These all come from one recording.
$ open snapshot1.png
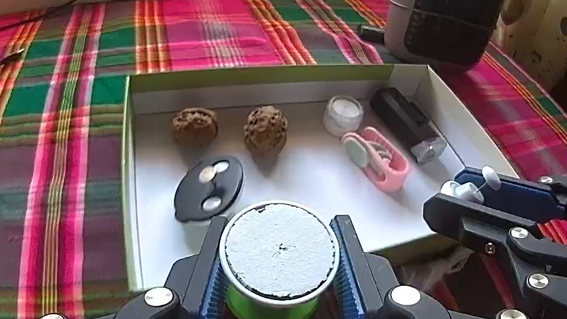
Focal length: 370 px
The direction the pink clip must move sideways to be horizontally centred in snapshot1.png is left.
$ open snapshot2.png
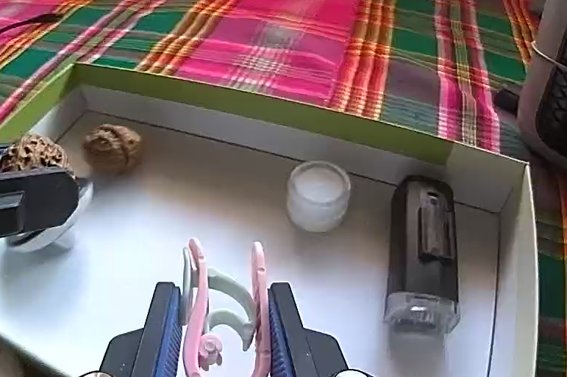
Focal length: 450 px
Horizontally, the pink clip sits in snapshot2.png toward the left.
